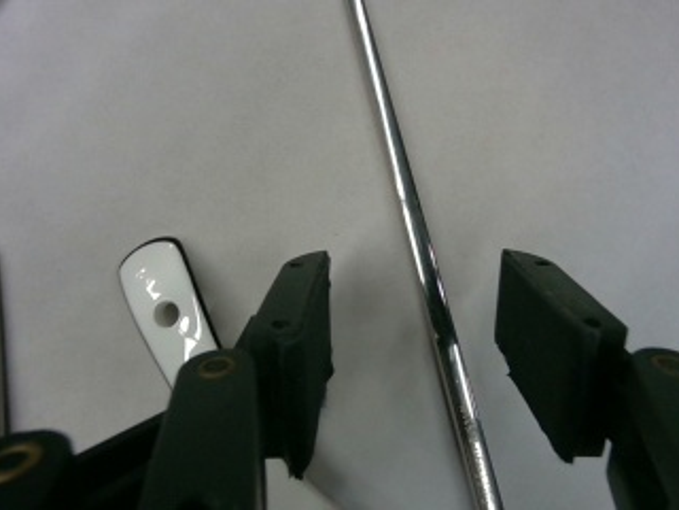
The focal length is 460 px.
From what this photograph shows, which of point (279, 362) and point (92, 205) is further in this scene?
point (92, 205)

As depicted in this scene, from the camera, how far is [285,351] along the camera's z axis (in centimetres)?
6.8

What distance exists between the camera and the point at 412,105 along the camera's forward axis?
0.411 feet

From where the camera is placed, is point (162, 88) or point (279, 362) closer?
point (279, 362)

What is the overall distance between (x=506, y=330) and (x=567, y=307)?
0.073 ft

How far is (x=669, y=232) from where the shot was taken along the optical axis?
0.413ft

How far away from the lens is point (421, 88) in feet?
0.41

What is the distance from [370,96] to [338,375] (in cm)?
7.6

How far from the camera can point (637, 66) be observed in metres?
0.13

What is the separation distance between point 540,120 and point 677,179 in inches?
1.79

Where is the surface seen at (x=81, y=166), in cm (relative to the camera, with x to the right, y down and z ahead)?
(-6.6, -2.3, 12.3)

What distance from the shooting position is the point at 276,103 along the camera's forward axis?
125 mm

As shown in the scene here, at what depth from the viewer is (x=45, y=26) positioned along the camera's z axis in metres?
0.12

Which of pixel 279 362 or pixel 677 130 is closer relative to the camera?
pixel 279 362

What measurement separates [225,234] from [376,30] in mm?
69

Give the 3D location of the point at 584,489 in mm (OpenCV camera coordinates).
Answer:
(69, 66, 123)

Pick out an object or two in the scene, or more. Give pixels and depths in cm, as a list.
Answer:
- white-tipped utensil handle (166, 309): 11.9 cm
- thin shiny metal rod (427, 264): 12.4 cm

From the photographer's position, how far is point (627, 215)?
126 mm
